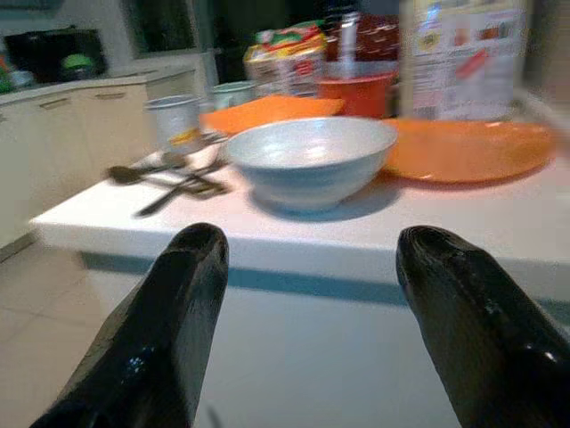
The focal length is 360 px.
Q1. How far from the camera would you say the point at (283, 215) is?
A1. 33.8 cm

Q2. Please estimate how far the point at (314, 325) lies from the point at (122, 191).
A2. 27.5 cm

Q3. Which is farther from the spot the photo was taken from, the point at (353, 278) or the point at (499, 120)?
A3. the point at (499, 120)

